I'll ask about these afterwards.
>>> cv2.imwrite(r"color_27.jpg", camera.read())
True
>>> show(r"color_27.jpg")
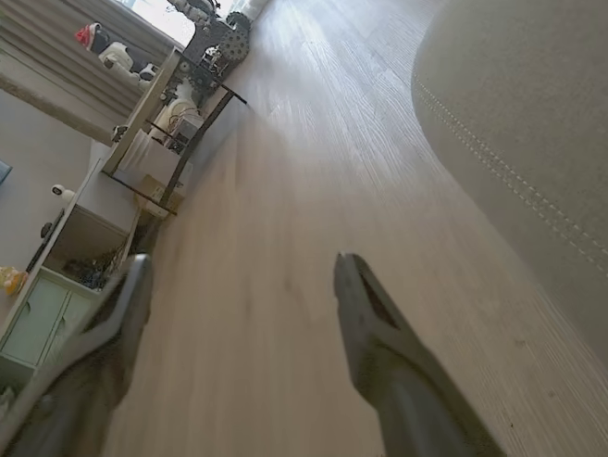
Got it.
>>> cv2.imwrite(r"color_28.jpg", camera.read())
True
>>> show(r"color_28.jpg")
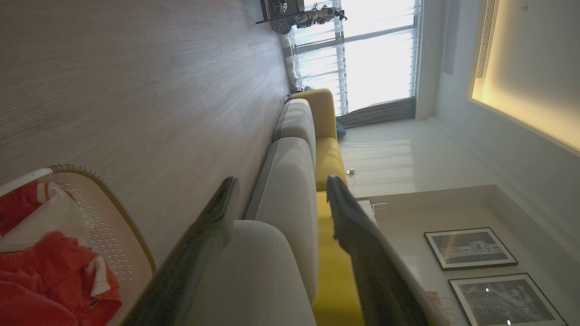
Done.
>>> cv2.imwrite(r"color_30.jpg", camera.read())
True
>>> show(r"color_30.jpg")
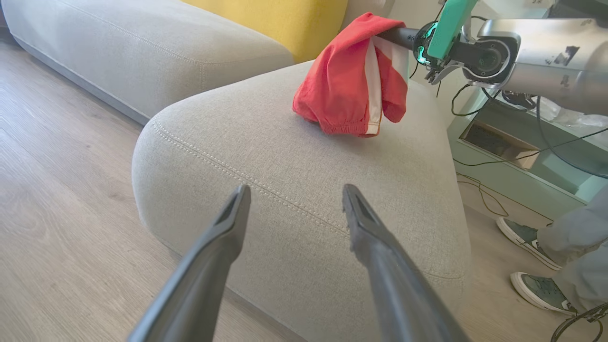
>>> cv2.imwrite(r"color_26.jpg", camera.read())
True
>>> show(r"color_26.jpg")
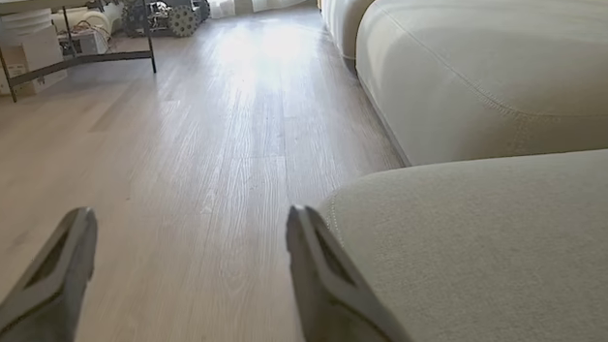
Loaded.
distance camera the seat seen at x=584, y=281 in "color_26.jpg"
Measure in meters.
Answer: 0.37 m
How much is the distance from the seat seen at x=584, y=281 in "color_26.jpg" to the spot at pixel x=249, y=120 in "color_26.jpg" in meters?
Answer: 1.34 m
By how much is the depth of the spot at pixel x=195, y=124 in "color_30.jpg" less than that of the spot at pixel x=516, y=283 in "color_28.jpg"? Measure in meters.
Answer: 1.38 m
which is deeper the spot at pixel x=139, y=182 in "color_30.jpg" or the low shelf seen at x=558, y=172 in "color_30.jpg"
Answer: the low shelf seen at x=558, y=172 in "color_30.jpg"
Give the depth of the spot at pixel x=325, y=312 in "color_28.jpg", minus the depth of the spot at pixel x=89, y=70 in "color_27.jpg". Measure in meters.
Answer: -2.29 m
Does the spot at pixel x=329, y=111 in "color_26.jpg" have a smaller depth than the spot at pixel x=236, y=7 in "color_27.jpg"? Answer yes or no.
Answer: yes
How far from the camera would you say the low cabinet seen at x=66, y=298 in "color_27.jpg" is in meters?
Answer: 1.82 m
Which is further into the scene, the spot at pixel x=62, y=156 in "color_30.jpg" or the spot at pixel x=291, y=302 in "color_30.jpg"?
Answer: the spot at pixel x=62, y=156 in "color_30.jpg"
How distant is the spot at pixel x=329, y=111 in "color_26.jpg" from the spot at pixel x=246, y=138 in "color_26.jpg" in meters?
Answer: 0.32 m
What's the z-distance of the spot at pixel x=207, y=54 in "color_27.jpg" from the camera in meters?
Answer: 3.27 m
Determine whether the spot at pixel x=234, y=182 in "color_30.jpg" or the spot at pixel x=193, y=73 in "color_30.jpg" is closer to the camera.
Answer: the spot at pixel x=234, y=182 in "color_30.jpg"
